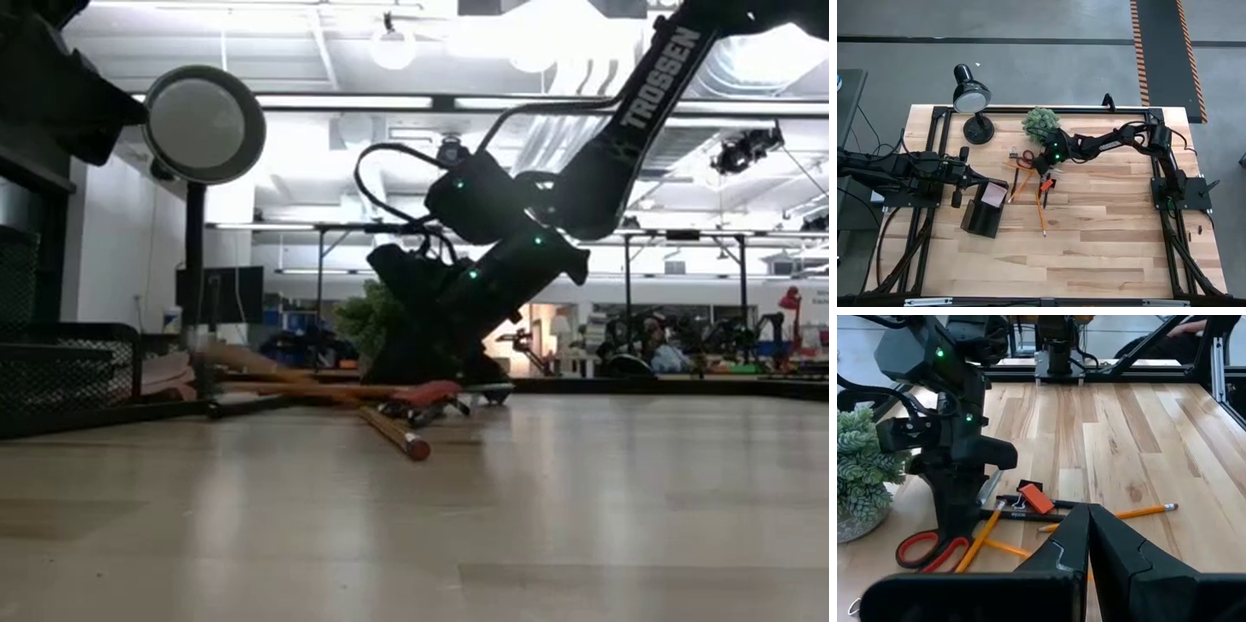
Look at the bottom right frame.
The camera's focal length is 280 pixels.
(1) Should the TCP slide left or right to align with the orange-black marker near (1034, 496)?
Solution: left
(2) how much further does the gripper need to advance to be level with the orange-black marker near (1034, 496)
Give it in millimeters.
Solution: 234
